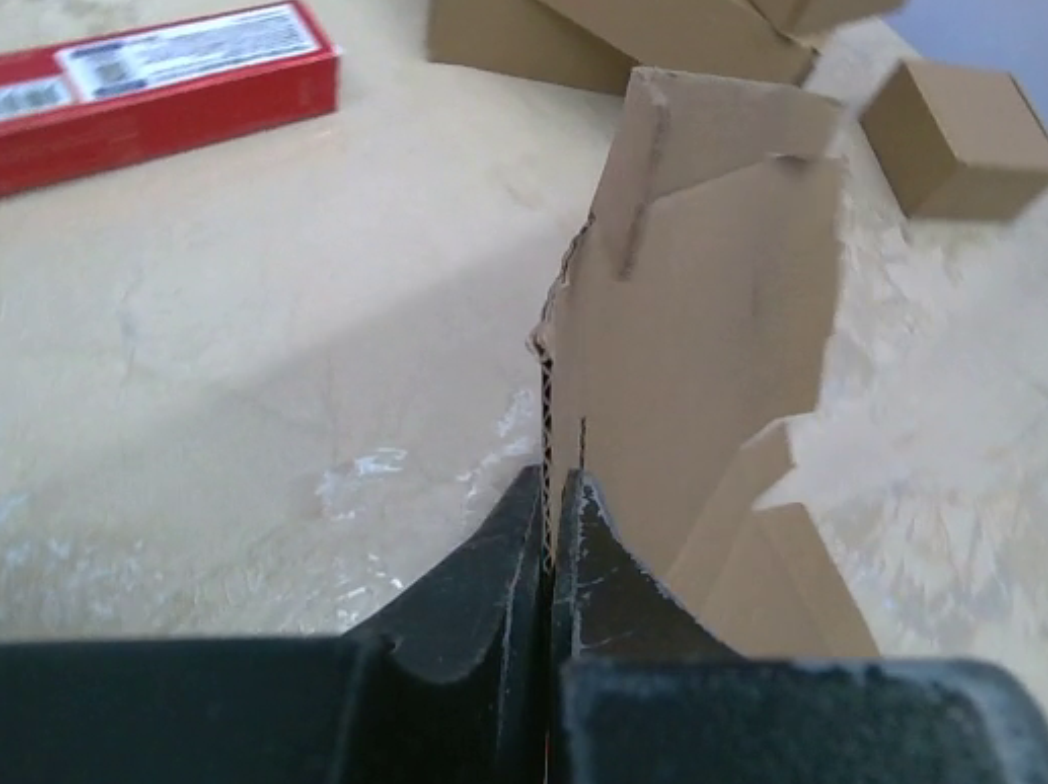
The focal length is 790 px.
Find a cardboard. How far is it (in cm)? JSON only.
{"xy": [965, 150], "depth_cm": 54.8}
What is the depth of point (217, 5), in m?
0.48
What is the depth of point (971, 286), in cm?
57.4
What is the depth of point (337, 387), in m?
0.39
